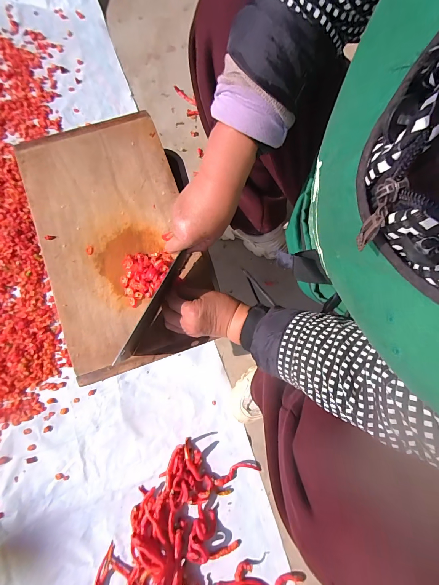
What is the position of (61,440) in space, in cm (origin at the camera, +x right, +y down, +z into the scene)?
(-35.8, 33.7, 65.0)

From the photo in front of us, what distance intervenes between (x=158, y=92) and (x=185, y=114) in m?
0.11

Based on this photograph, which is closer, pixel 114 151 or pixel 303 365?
pixel 303 365

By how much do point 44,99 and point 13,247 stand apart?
0.47 meters

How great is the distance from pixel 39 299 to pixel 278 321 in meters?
0.62

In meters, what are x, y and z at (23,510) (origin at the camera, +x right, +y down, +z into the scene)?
(-0.427, 0.473, 0.621)

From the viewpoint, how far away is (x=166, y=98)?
83.0cm

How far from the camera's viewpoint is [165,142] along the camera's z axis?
2.623 ft

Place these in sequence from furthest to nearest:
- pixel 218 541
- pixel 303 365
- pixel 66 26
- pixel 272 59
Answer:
pixel 66 26
pixel 218 541
pixel 303 365
pixel 272 59

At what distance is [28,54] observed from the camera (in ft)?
2.84

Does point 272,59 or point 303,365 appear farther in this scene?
point 303,365

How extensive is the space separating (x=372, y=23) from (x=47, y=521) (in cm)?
91.5

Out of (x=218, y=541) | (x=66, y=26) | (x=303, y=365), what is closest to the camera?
(x=303, y=365)

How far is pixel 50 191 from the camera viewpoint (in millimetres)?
493

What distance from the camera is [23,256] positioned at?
728 millimetres

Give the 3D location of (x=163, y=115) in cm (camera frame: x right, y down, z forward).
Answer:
(-16.0, -50.4, 81.4)

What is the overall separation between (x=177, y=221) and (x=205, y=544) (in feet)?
2.20

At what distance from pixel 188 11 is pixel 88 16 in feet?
1.04

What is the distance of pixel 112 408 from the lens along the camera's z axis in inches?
25.78

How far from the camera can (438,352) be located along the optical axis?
13.8 cm

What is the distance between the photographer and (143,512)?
2.003ft

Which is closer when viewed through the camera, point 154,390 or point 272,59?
point 272,59

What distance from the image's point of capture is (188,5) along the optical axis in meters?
0.92
